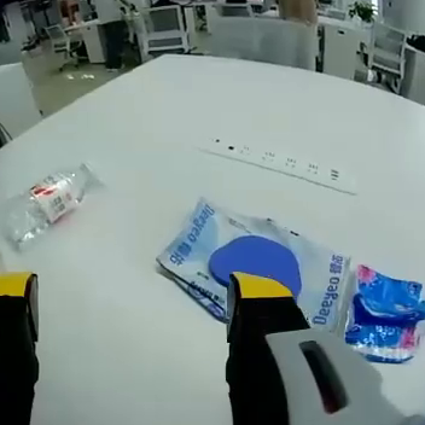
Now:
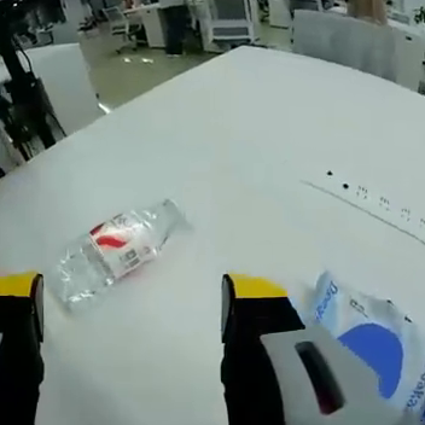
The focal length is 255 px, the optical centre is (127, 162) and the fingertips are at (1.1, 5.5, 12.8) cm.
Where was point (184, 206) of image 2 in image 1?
[98, 171]
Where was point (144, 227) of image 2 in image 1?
[66, 183]
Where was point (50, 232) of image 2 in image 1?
[0, 200]
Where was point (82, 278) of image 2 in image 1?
[24, 222]
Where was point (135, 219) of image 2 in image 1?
[60, 177]
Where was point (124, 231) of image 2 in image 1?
[53, 186]
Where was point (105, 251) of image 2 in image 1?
[40, 199]
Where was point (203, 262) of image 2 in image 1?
[117, 209]
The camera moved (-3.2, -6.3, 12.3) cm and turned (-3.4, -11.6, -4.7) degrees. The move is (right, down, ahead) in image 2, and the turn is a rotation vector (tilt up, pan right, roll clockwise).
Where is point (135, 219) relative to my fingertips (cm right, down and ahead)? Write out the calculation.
In image 1: (60, 177)
Lens distortion: small
Without the rotation = (60, 177) rotated by (3.4, 11.6, 4.7) degrees = (113, 158)
Shift in y = 158 - 219 = -61 px
Pixels from centre = 158 - 162 = -4 px
Depth = (focal length · move down - pixels from centre · move ahead) / shift = (255 · (-6.3) - (-4) · 12.3) / (-61) = (-1606.5 - (-49.2)) / (-61) = -1557.3 / (-61) = 25.5 cm
Right of the camera = (x - centre x) · depth / focal length = (135 - 127) · 25.5 / 255 = 0.8 cm
Down from the camera = (y - centre y) · depth / focal length = (219 - 162) · 25.5 / 255 = 5.7 cm
From the fingertips = (right, down, depth) - fingertips = (0.8, 5.7, 25.5) - (1.1, 5.5, 12.8) = (-0.3, 0.2, 12.7) cm
Between the fingers? no
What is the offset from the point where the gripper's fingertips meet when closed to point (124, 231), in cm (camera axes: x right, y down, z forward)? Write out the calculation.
In image 1: (53, 186)
Lens distortion: small
Without the rotation = (53, 186) rotated by (3.4, 11.6, 4.7) degrees = (106, 166)
Shift in y = 166 - 231 = -65 px
Pixels from centre = 166 - 162 = 4 px
Depth = (focal length · move down - pixels from centre · move ahead) / shift = (255 · (-6.3) - 4 · 12.3) / (-65) = (-1606.5 - 49.2) / (-65) = -1655.7 / (-65) = 25.5 cm
Right of the camera ≈ -0.3 cm
Down from the camera ≈ 7.1 cm
From the fingertips = (right, down, depth) - fingertips = (-0.3, 7.1, 25.5) - (1.1, 5.5, 12.8) = (-1.4, 1.6, 12.7) cm
Between the fingers? no
